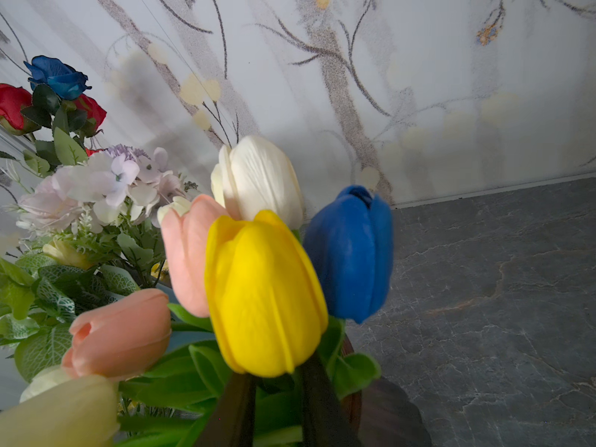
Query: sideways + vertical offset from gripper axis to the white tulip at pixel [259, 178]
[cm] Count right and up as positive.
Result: (-0.7, 5.5)
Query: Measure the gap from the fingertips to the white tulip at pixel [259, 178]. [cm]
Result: 6.7
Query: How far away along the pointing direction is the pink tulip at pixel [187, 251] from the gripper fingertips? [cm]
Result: 1.5
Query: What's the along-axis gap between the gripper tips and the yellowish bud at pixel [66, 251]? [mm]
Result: 131
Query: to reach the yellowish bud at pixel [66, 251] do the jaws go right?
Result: no
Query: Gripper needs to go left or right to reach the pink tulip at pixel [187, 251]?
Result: left
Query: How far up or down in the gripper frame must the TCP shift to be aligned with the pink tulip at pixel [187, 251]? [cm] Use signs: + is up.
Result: 3.5
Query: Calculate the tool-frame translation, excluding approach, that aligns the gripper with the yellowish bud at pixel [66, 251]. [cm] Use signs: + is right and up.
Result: (-19.4, -4.3)
